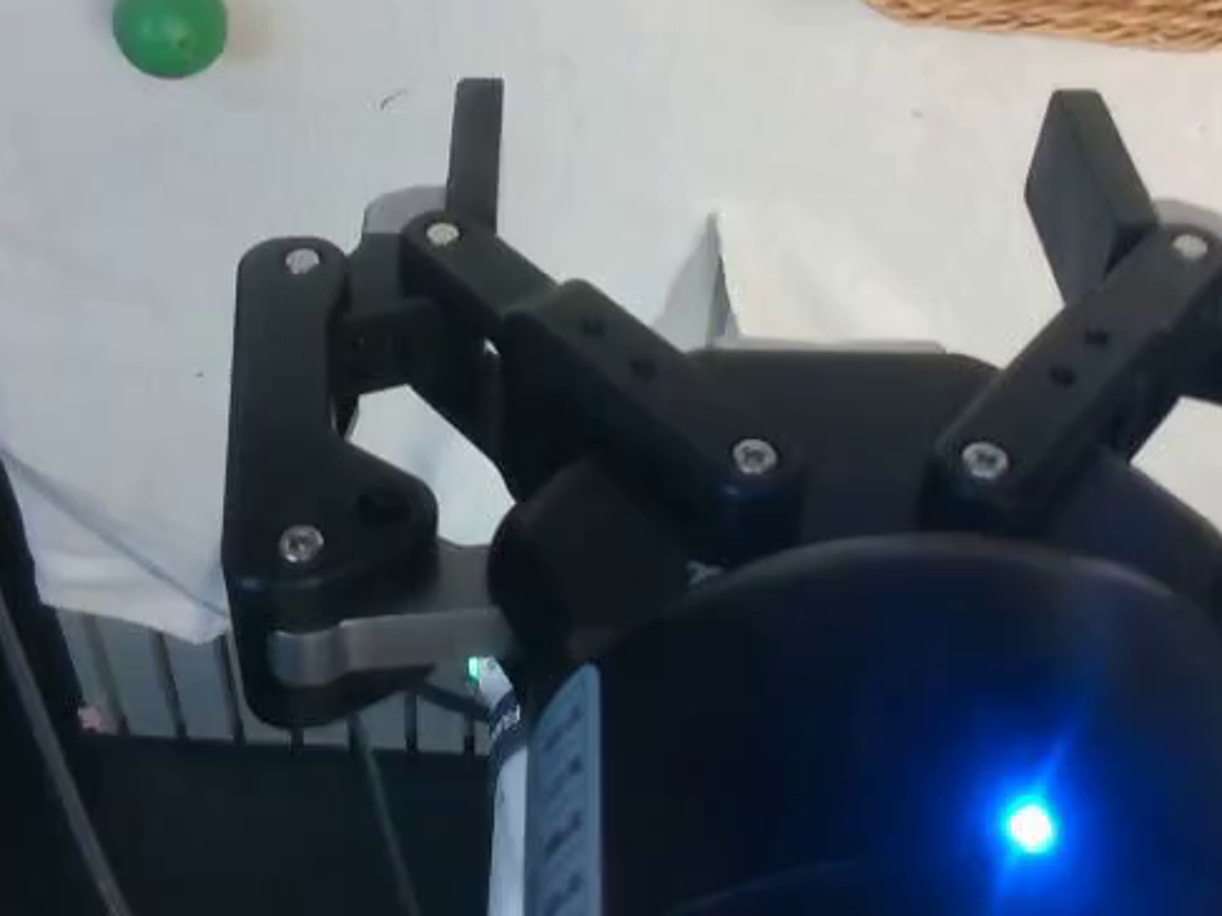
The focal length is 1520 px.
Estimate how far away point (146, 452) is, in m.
0.842
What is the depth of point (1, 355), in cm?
79.1
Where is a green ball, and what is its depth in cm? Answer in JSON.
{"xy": [169, 23], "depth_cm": 58.9}
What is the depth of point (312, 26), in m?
0.632
